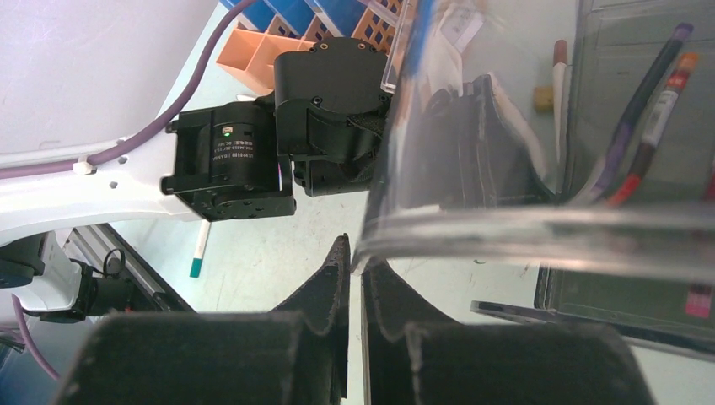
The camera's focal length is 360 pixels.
camera range to pixel (122, 51) - 761 millimeters
pixel (255, 153) z-depth - 230 millimeters
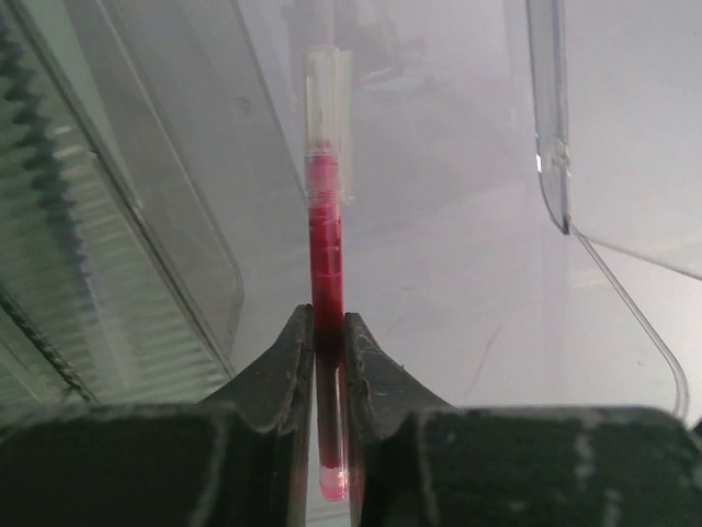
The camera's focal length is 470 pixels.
camera range to pixel (172, 429) - 33 millimeters
pixel (256, 172) z-depth - 315 millimeters
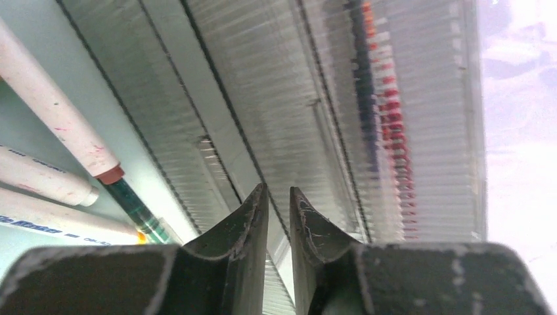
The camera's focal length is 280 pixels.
camera range to pixel (125, 201) - 138 millimeters
pixel (52, 56) z-depth - 124 millimeters
